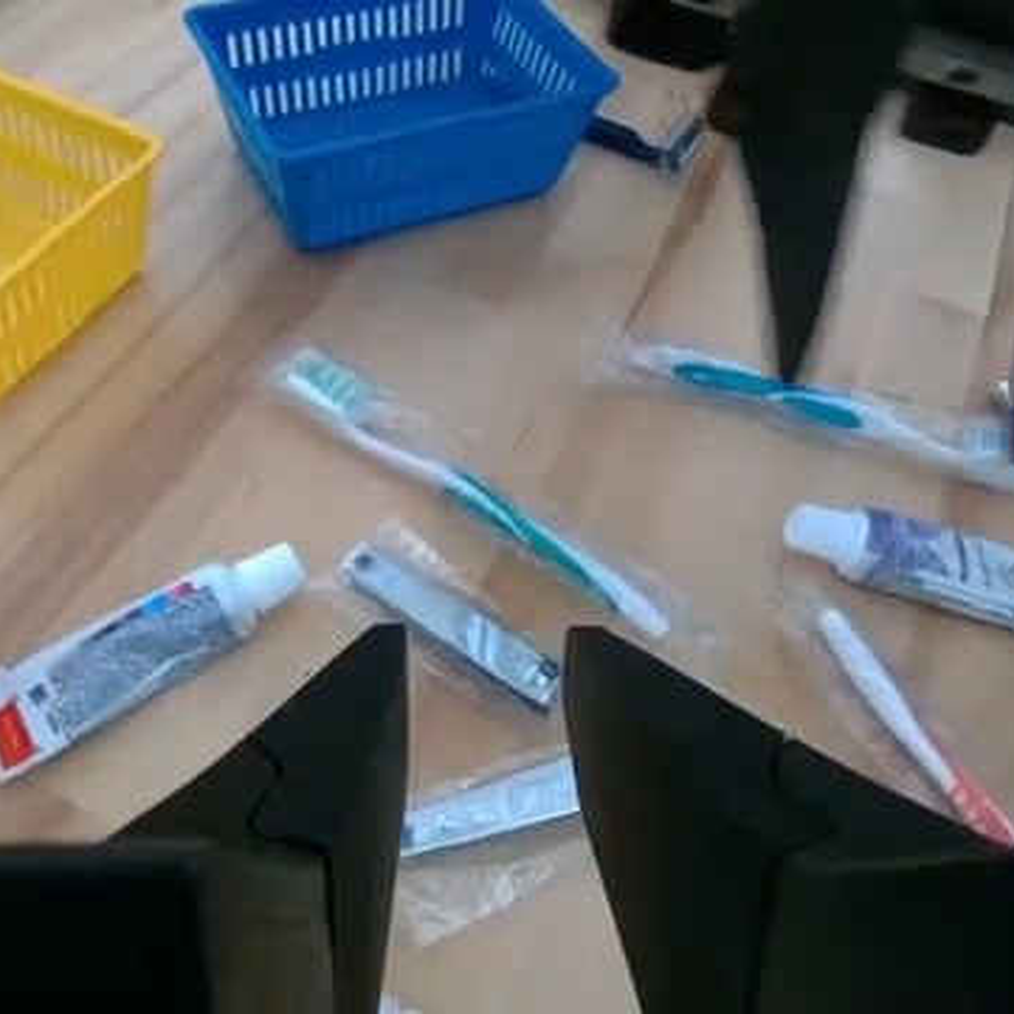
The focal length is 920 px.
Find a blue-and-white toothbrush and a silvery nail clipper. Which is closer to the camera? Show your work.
Blue-and-white toothbrush: pixel (322, 384), depth ≈ 34.6 cm
Silvery nail clipper: pixel (516, 804), depth ≈ 25.4 cm
Comparison: 25.4 < 34.6
Answer: silvery nail clipper
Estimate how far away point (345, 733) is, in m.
0.077
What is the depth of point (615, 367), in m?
0.362
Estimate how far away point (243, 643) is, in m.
0.285
